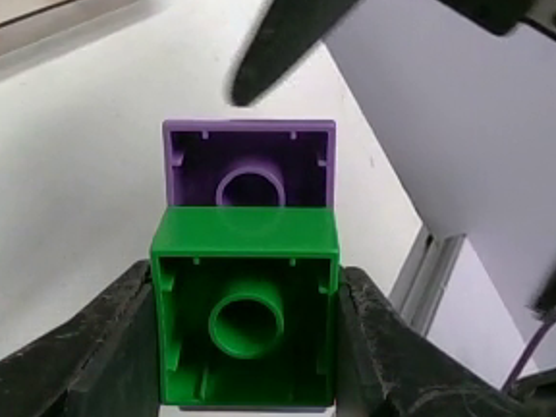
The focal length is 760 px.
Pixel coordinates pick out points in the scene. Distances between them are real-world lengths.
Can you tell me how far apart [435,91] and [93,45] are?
371 mm

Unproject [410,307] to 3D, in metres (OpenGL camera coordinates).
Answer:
(0.112, -0.084, -0.646)

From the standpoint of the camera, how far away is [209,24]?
1.725 feet

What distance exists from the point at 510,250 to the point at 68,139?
502mm

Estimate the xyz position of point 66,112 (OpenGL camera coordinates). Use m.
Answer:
(-0.110, 0.050, -0.392)

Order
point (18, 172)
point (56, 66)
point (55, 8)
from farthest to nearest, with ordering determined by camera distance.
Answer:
point (56, 66) → point (18, 172) → point (55, 8)

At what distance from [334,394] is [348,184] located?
488 mm

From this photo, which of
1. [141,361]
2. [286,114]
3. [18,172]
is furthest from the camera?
[286,114]

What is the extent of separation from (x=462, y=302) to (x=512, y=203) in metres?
0.11

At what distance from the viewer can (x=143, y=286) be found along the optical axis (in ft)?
0.42

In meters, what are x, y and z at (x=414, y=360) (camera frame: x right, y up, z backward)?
(0.017, -0.019, -0.095)

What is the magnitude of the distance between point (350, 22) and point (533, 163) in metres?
0.21

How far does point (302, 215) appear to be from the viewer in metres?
0.14

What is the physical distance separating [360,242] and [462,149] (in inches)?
7.07

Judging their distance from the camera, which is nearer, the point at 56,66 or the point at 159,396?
the point at 159,396

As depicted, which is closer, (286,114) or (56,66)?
(56,66)

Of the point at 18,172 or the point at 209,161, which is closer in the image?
the point at 209,161

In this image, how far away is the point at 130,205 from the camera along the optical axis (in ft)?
1.34

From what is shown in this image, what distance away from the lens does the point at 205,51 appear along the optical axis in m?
0.51

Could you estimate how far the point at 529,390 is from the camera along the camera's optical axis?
1.598ft

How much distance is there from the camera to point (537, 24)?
205mm

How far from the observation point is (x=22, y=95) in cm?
37.3

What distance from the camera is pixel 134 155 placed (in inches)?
16.68
